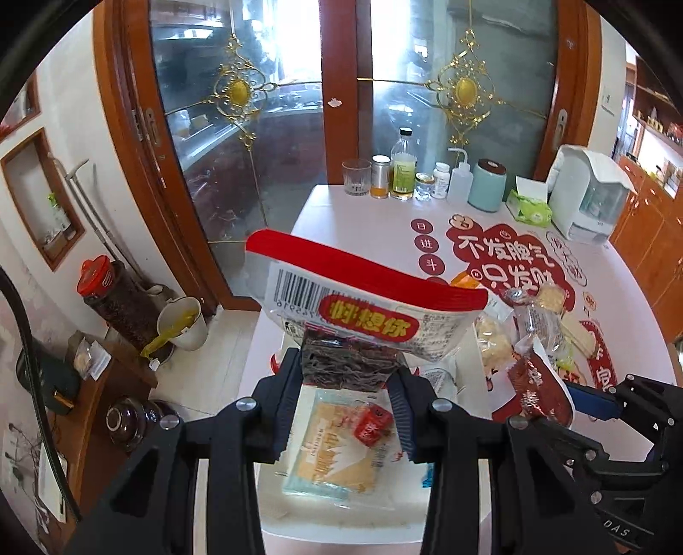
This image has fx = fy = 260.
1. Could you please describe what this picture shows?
A black two-fingered gripper holds up a packet above a white container of packaged items on a table, with more packets, bottles and a tissue pack on the table and glass double doors behind it.
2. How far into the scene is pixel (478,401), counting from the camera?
25.9 cm.
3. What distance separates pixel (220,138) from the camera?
68.4 cm.
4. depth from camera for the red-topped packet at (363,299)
7.6 cm.
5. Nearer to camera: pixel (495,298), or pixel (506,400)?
Pixel (506,400).
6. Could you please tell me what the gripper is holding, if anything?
The gripper is holding a plastic packet with a red top edge and dark contents visible inside.
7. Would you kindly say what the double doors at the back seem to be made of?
The doors seem to be made of glass panels set in brown wooden frames.
